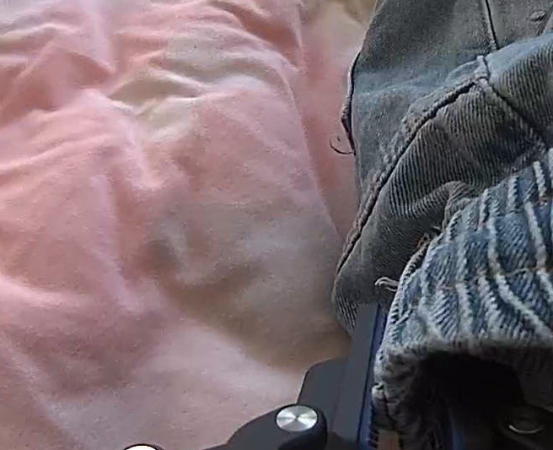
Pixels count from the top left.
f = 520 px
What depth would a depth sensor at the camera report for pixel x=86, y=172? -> 0.181 m
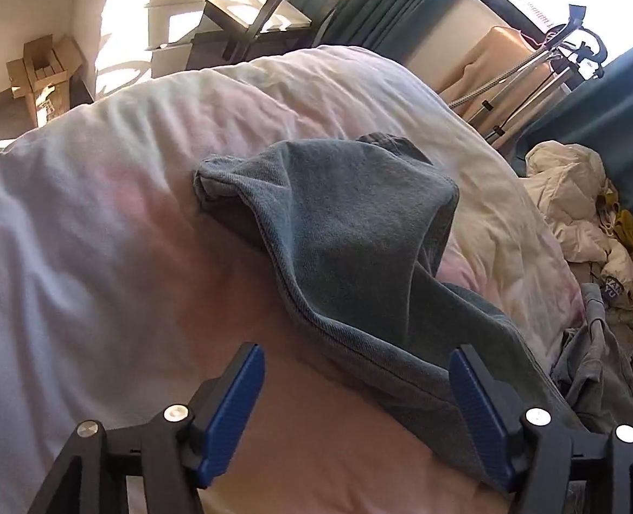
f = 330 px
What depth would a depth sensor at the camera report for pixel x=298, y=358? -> 0.209 m
